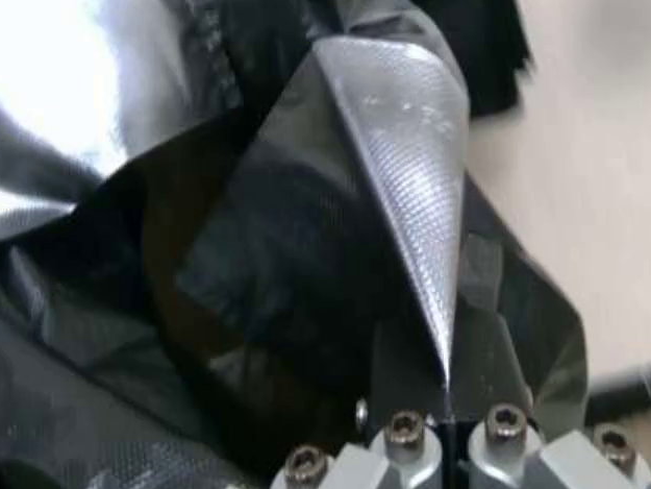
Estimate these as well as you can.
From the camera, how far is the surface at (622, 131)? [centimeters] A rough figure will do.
It's roughly 43 cm from the lens.
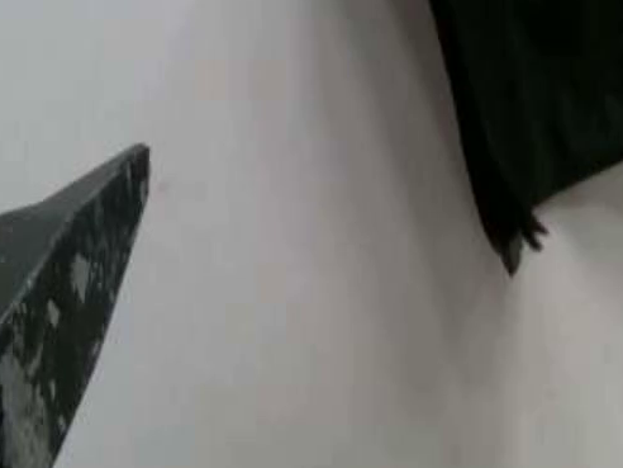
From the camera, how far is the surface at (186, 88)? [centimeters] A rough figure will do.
It's roughly 44 cm from the lens.
